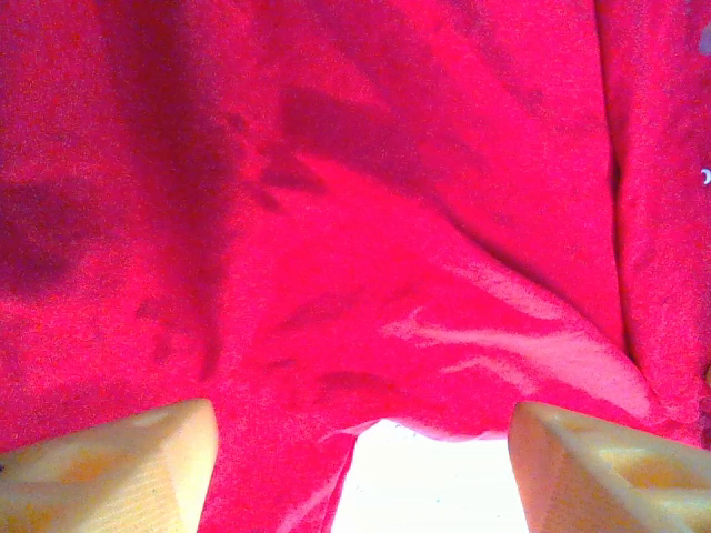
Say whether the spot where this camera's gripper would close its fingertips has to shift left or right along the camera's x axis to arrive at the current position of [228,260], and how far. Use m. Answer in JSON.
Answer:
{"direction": "left", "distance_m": 0.048}

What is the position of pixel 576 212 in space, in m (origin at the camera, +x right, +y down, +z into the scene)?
(0.125, -0.030, 0.244)

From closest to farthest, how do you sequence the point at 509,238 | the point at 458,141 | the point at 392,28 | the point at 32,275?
the point at 32,275 → the point at 392,28 → the point at 458,141 → the point at 509,238

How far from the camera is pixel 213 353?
16.3 centimetres

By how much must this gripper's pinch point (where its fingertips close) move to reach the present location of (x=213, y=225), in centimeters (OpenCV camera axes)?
(-5.2, -4.8, 6.0)

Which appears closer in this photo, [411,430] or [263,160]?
[263,160]

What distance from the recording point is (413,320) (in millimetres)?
203

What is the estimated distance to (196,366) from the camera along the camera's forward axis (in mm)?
161

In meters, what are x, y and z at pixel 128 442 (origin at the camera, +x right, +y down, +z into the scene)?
(-0.038, 0.029, 0.071)

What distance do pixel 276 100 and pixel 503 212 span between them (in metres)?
0.125

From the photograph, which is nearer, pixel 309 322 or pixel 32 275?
pixel 32 275

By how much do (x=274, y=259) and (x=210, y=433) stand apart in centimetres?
8.4

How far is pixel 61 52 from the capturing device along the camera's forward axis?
12.7 cm

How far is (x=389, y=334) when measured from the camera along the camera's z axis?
0.652 ft

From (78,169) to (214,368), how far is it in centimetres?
8.2

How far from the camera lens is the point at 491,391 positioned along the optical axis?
239mm

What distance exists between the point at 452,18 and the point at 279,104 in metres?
0.088

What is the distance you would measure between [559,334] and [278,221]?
6.58 inches

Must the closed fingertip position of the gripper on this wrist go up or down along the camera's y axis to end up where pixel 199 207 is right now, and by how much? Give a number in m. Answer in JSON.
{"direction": "up", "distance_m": 0.055}

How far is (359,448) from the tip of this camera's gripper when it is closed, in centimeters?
12.5

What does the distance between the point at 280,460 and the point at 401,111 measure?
156mm

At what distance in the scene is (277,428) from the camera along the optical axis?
0.180 m

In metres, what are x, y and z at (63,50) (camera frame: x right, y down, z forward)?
(-0.087, -0.064, 0.127)

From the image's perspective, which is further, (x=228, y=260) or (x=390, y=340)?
(x=390, y=340)

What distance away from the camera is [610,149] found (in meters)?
0.245

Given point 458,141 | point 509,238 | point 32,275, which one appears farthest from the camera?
point 509,238

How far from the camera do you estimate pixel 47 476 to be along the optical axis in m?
0.064
